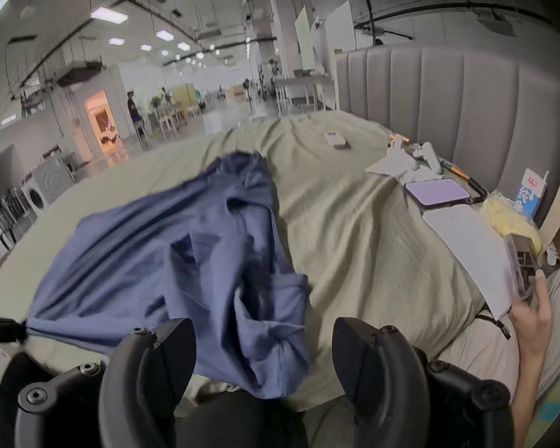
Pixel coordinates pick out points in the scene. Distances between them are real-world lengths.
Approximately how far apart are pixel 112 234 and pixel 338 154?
58.9cm

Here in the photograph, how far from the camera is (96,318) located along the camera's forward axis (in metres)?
0.195

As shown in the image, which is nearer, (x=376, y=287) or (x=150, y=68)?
(x=376, y=287)

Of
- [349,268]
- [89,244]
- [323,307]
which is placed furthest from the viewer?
[89,244]

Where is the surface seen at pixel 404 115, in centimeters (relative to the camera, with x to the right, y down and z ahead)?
(43.9, -38.0, 57.1)

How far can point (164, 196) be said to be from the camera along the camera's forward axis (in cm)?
44.0

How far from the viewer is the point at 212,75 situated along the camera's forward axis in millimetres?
5321

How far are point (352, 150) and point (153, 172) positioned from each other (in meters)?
0.669

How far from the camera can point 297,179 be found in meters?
0.435

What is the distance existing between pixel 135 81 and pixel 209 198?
7.763 meters

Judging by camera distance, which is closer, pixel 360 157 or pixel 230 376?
pixel 230 376

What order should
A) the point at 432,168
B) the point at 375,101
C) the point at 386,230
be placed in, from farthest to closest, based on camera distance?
the point at 375,101 > the point at 432,168 > the point at 386,230

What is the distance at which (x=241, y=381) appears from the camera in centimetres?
14.4

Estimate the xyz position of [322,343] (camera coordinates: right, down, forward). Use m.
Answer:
(0.044, 0.116, 0.176)

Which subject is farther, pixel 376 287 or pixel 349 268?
pixel 349 268

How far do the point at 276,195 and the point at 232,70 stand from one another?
722.8cm

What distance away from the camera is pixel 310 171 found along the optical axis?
1.501 feet

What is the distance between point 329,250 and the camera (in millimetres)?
270

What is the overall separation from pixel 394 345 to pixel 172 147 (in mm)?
1096

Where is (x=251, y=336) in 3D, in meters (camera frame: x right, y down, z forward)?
(-0.025, 0.102, 0.165)

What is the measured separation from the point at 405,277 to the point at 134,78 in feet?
26.726

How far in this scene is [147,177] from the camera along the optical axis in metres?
0.604

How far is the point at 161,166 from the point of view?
0.675 m
